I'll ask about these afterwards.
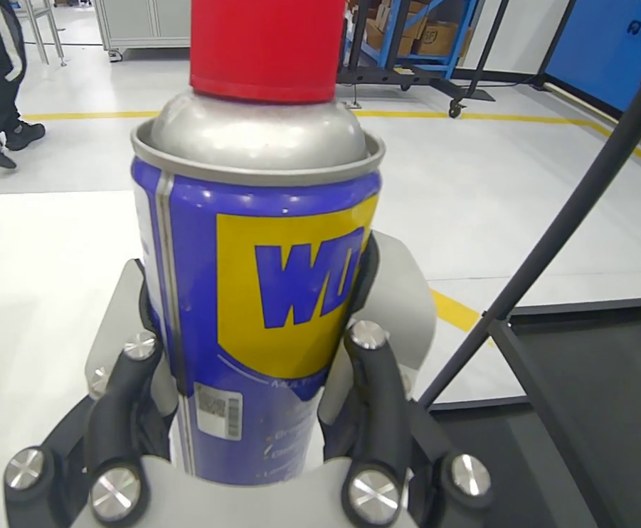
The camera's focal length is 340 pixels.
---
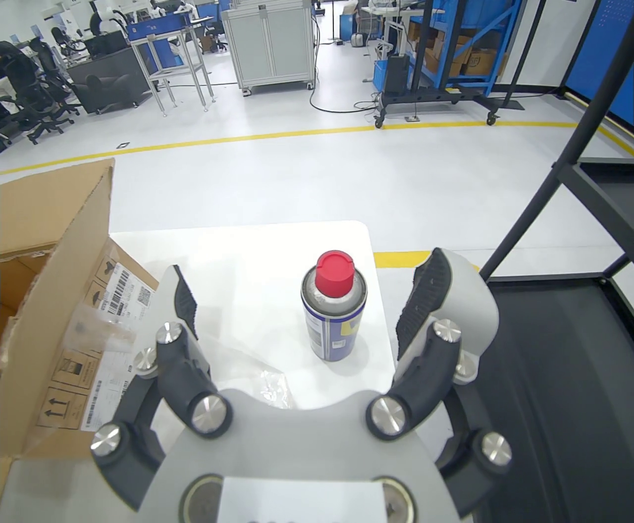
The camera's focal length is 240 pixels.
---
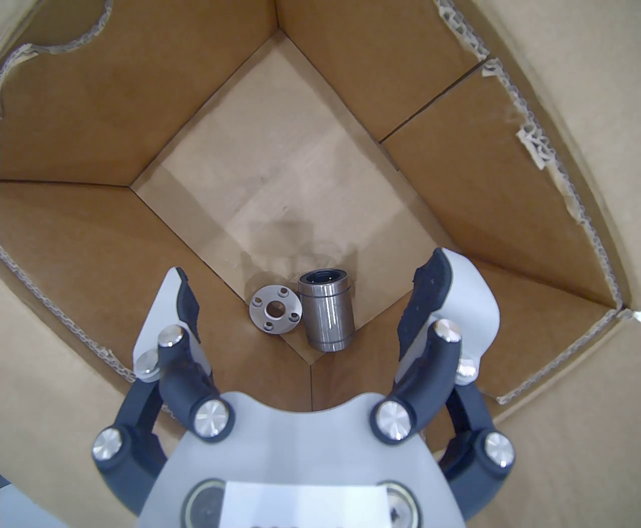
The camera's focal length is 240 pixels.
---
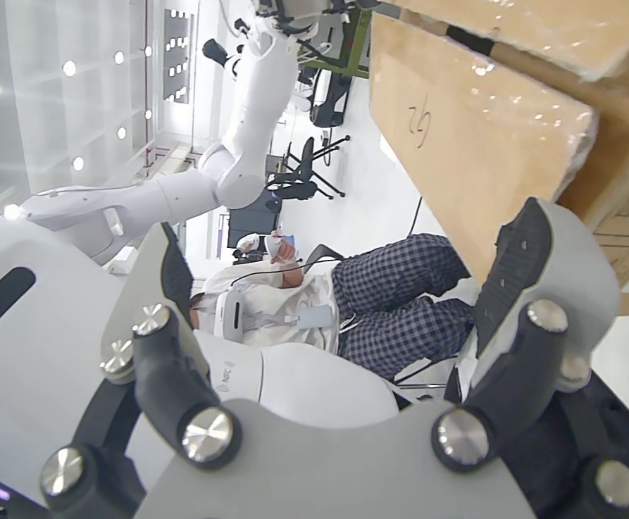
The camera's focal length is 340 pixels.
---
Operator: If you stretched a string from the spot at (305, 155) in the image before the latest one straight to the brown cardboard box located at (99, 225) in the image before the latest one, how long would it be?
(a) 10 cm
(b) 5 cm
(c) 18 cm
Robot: c
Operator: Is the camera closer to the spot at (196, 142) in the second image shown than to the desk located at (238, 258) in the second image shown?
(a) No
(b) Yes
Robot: a
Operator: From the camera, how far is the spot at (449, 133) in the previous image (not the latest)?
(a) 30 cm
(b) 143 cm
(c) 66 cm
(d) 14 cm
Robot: d
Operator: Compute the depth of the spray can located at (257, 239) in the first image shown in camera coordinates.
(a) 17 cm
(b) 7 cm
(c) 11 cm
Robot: b
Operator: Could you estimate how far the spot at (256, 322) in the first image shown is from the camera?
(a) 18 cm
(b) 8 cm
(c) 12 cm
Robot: b
